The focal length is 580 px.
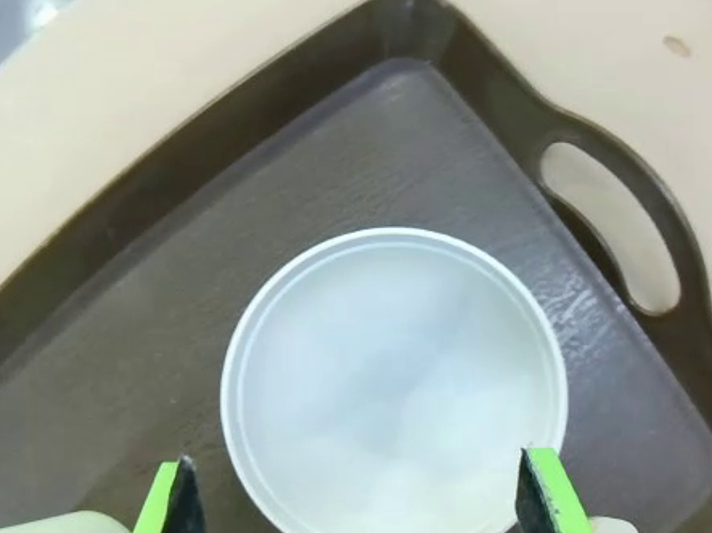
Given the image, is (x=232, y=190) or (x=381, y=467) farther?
(x=232, y=190)

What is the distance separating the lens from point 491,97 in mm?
244

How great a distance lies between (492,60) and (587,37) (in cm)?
6.5

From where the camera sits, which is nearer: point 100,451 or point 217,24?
point 100,451

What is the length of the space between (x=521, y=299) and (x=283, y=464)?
0.10m

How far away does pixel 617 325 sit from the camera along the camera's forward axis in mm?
229

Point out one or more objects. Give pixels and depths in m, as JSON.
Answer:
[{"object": "white bowl", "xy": [397, 398], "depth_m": 0.227}]

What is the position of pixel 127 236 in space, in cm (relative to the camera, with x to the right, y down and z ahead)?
(-10.8, -1.5, 26.3)

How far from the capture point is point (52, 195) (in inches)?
11.11

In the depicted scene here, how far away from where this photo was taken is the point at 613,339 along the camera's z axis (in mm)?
228

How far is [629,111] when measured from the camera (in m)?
0.25

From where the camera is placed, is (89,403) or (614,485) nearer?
(614,485)

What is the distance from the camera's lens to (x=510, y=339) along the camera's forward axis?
0.658ft

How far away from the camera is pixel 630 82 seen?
9.84 inches

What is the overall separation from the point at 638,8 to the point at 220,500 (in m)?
0.31

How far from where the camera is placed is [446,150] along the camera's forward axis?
0.25 meters

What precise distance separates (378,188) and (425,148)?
0.03m

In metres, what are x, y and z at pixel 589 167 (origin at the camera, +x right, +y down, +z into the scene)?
(0.103, -0.045, 0.244)
